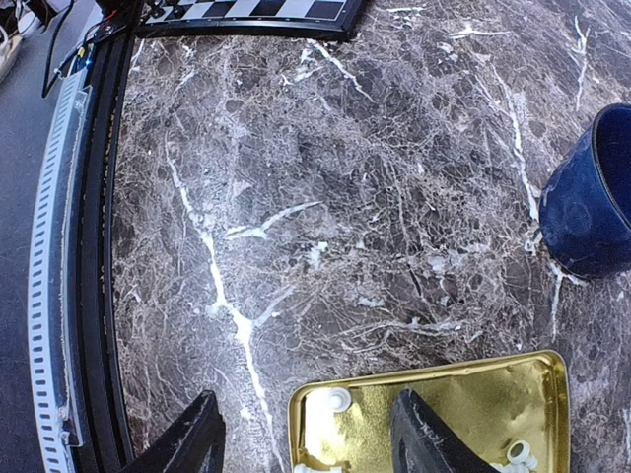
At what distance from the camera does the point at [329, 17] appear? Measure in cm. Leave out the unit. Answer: 27.4
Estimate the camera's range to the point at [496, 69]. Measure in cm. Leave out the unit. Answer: 24.2
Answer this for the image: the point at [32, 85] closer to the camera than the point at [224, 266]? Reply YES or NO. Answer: NO
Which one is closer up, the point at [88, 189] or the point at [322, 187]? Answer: point at [322, 187]
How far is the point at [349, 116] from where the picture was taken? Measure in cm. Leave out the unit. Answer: 25.1
